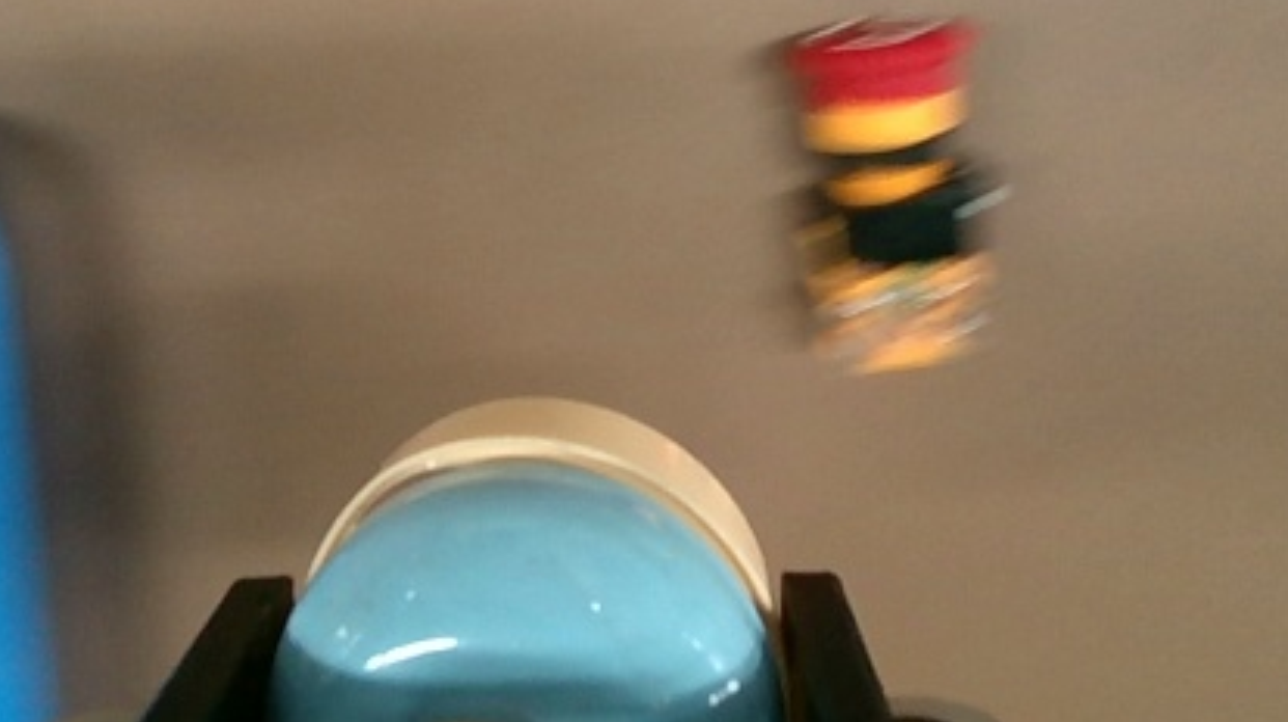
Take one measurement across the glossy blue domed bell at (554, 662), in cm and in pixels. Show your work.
Real size ≈ 5.4 cm
Opposite edges: (278, 662), (779, 662)
Size in pixels = 779 - 278 = 501 px
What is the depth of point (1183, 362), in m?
0.311
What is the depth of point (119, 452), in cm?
30.5
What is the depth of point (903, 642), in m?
0.323
